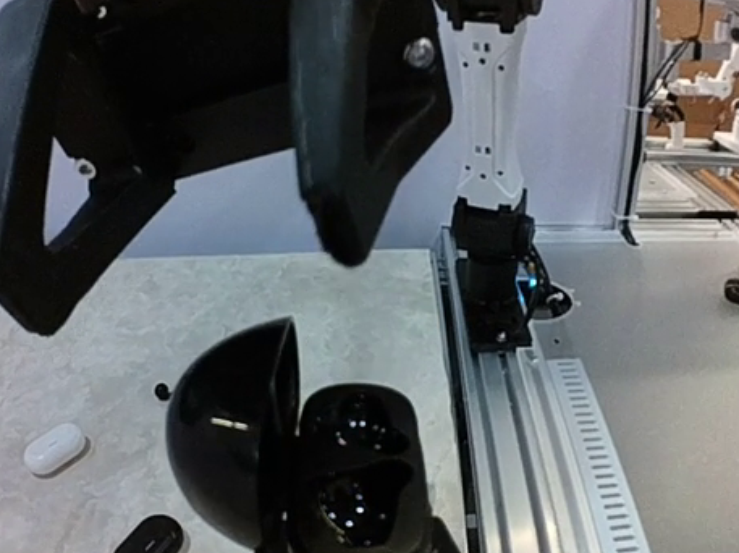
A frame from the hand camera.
[request] how far away is the open charging case at pixel x=351, y=502 from the camera in this shot
1) 7.5cm 2) 15.1cm
[reply] 1) 7.5cm
[request] how far away is the spot at x=558, y=8 from the camera in this shot
1) 128.1cm 2) 67.5cm 3) 35.5cm
[reply] 2) 67.5cm
[request] how far away is the spot at x=649, y=59 from the camera in this shot
1) 201.6cm 2) 140.4cm 3) 68.1cm 4) 97.8cm
[reply] 3) 68.1cm
[request] how far away is the spot at x=112, y=382 from the camera in this shot
1) 105.1cm 2) 56.1cm
[reply] 2) 56.1cm
